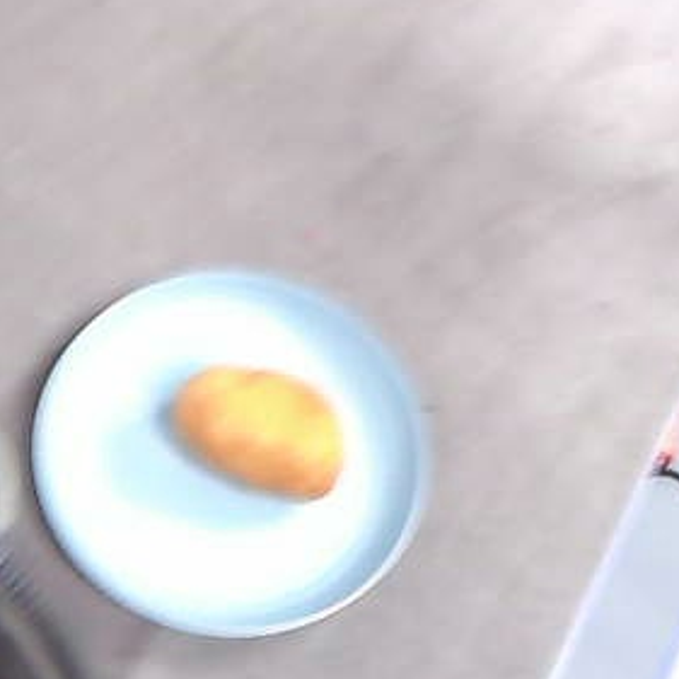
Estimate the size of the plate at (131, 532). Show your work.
Real size ≈ 19.9 cm
Opposite edges: (94, 318), (364, 588)
Size in pixels = sqrt((364 - 94)^2 + (588 - 318)^2) = 382 px
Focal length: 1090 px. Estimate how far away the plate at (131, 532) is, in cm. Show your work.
Depth = focal length * real size / size in pixels = 1090 * 19.9 / 382 = 56.8 cm
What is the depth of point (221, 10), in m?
0.757
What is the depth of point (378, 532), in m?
0.560
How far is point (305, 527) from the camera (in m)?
0.558
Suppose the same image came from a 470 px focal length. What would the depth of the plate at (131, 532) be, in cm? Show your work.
Depth = focal length * real size / size in pixels = 470 * 19.9 / 382 = 24.5 cm
